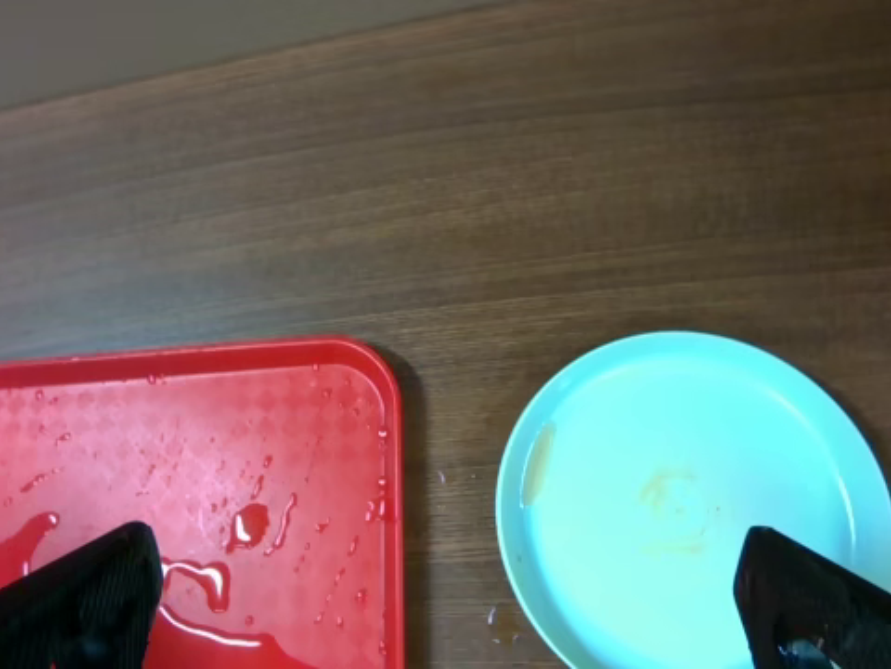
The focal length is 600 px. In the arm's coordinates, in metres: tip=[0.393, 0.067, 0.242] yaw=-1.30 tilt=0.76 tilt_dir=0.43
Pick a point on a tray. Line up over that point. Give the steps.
Tray: at (138, 485)
Where the gripper would land: (512, 540)
Error right in the picture ≈ -0.233 m
Error up in the picture ≈ 0.027 m
Picture right, in the arm's axes = (cos(yaw), sin(yaw)) = (cos(-1.30), sin(-1.30)) = (0.267, -0.964)
Picture up, in the arm's axes = (-sin(yaw), cos(yaw)) = (0.964, 0.267)
Move = error right · picture right + error up · picture up = -0.233 · (0.267, -0.964) + 0.027 · (0.964, 0.267) = (-0.036, 0.232) m
Goal = tip + move = (0.393, 0.067) + (-0.036, 0.232) = (0.357, 0.299) m
Length of the move = √((-0.036)² + 0.232²) = 0.235 m
Lined up to begin with (within 0.02 m)? 0.235 ≥ 0.02, so no
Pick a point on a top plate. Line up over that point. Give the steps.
Top plate: at (697, 493)
Where the gripper would land: (512, 540)
Error right in the picture ≈ 0.096 m
Error up in the picture ≈ 0.024 m
Picture right, in the arm's axes = (cos(yaw), sin(yaw)) = (cos(-1.30), sin(-1.30)) = (0.267, -0.964)
Picture up, in the arm's axes = (-sin(yaw), cos(yaw)) = (0.964, 0.267)
Move = error right · picture right + error up · picture up = 0.096 · (0.267, -0.964) + 0.024 · (0.964, 0.267) = (0.049, -0.086) m
Goal = tip + move = (0.393, 0.067) + (0.049, -0.086) = (0.442, -0.019) m
Length of the move = √(0.049² + (-0.086)²) = 0.099 m
Lined up to begin with (within 0.02 m)? 0.099 ≥ 0.02, so no
